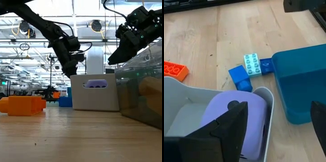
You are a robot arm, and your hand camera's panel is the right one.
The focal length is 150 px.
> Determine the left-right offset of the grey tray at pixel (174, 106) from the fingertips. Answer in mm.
left by 178 millimetres
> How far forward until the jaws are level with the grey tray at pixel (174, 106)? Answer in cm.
13.9 centimetres
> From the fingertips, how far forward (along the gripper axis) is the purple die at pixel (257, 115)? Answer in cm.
6.0 centimetres
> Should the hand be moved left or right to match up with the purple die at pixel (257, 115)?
left
